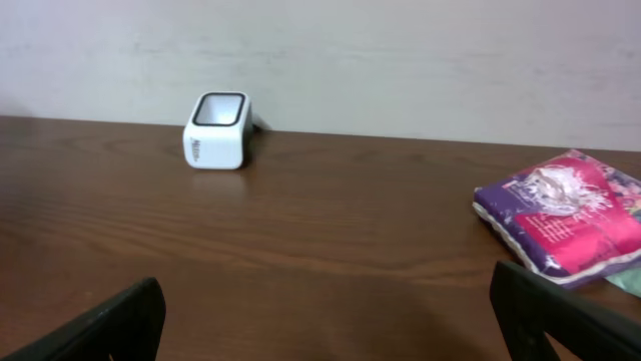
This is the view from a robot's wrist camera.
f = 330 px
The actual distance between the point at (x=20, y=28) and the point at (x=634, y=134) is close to 110 cm.
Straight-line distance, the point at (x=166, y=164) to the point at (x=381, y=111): 37 cm.
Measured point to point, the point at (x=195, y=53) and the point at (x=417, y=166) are 43 cm apart.
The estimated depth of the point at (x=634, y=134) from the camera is 55 cm.
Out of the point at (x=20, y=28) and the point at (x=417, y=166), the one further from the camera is the point at (x=20, y=28).
